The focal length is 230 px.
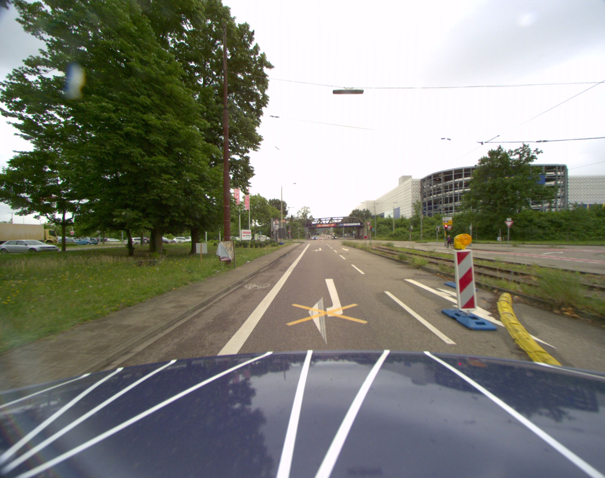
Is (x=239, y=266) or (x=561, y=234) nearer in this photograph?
(x=239, y=266)

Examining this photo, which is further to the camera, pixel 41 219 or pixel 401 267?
pixel 41 219

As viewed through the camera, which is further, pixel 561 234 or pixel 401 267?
pixel 561 234

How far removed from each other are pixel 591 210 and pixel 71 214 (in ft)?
286

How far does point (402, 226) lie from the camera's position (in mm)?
65783

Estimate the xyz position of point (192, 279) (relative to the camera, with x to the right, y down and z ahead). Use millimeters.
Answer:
(-3757, 1370, 7924)

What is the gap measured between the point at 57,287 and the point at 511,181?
207ft

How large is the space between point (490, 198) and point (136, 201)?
6361 centimetres

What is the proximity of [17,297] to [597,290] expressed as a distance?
15.6m

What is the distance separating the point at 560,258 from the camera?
15864 millimetres

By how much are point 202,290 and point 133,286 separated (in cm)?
176

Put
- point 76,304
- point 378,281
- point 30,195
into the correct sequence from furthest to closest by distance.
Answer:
point 30,195 > point 378,281 > point 76,304

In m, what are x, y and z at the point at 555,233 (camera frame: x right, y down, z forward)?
(54.04, -1.24, 46.60)

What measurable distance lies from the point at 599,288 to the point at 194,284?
1293 cm

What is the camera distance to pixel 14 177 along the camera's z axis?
1912cm

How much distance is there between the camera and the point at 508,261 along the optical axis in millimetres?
13756

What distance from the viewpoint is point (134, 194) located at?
1296 centimetres

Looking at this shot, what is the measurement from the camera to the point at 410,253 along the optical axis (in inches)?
767

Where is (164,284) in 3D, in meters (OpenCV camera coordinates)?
(-4.07, 1.34, 6.86)

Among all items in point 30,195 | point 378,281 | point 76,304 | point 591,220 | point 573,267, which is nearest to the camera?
point 76,304

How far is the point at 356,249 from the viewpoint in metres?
24.8

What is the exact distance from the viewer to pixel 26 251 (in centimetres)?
2198

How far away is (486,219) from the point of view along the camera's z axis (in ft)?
159
